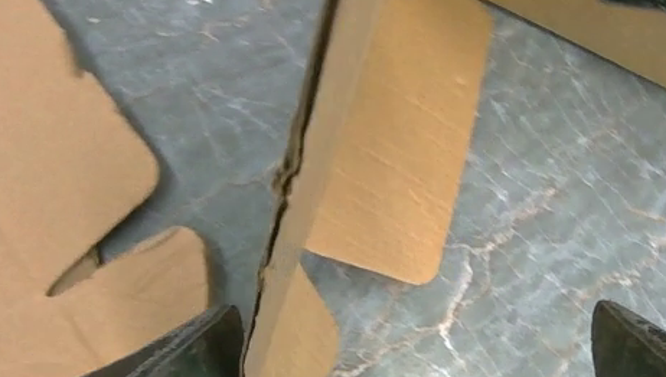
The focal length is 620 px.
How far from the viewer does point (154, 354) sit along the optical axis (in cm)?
11.4

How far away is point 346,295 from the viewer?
0.253 meters

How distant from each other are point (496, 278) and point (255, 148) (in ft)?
0.383

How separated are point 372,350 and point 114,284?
0.098 metres

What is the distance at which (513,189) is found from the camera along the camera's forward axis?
28.0 cm

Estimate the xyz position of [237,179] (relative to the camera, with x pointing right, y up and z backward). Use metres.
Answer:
(-0.038, 0.003, -0.266)

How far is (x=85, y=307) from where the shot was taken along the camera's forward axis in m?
0.228

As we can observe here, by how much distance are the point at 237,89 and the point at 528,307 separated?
0.157 meters

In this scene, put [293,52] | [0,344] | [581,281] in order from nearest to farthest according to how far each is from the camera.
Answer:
[0,344]
[581,281]
[293,52]

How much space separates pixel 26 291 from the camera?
0.753ft

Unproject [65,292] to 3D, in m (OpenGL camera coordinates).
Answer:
(-0.092, -0.037, -0.230)

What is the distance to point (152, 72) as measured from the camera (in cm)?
27.8

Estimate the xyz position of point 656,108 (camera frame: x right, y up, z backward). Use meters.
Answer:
(0.168, 0.042, -0.307)

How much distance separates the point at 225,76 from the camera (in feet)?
0.926

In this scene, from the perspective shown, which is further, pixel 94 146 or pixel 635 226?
pixel 635 226

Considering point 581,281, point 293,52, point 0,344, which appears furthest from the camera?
point 293,52

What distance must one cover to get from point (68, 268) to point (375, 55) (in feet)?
0.479

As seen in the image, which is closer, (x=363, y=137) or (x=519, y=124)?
(x=363, y=137)

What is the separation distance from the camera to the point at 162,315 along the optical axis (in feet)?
0.729

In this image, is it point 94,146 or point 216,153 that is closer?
point 94,146

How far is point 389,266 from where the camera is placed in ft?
0.772

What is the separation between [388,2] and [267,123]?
0.079m

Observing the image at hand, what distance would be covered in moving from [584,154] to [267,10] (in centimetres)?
16.3
